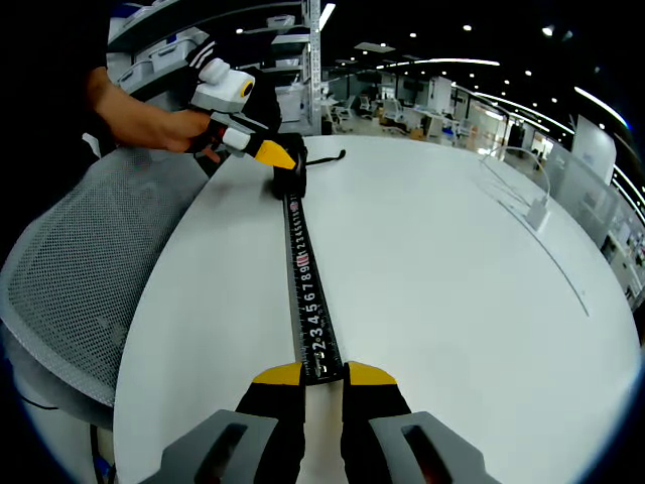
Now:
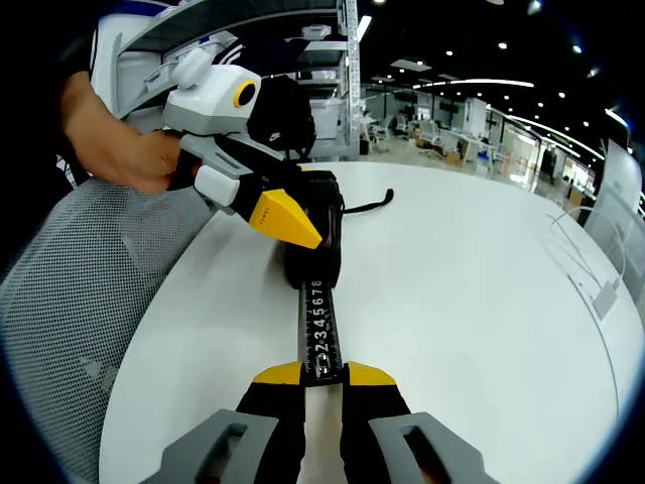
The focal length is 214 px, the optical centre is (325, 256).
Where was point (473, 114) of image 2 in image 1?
[437, 92]
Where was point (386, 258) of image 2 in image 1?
[338, 185]
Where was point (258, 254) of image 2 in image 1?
[253, 190]
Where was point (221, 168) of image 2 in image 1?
[239, 129]
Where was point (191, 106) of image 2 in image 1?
[218, 95]
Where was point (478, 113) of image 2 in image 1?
[443, 90]
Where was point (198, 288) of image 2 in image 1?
[214, 212]
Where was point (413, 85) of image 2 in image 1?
[377, 66]
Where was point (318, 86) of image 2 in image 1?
[282, 73]
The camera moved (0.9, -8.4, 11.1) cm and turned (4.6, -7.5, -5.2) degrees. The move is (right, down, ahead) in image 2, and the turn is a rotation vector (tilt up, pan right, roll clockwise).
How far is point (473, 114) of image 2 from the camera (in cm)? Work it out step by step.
In image 1: (437, 92)
Lens distortion: too large to triangulate
Depth ≈ 353.9 cm
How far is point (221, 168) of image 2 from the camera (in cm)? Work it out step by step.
In image 1: (239, 129)
Lens distortion: too large to triangulate
Depth ≈ 12.1 cm
